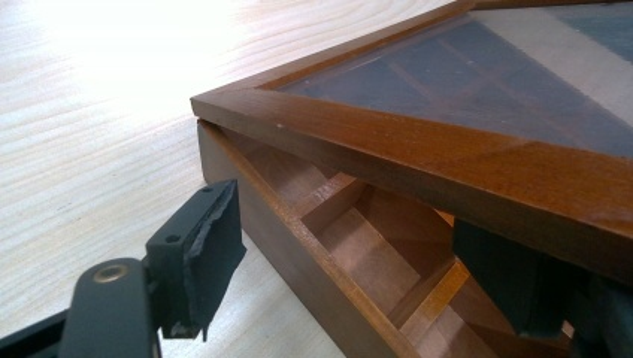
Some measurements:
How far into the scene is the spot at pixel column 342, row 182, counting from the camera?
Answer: about 15.0 cm
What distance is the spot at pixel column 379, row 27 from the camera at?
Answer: about 34.1 cm
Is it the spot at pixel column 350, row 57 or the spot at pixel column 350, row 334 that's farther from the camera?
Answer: the spot at pixel column 350, row 57
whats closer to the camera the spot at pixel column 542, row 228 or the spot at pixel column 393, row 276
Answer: the spot at pixel column 542, row 228
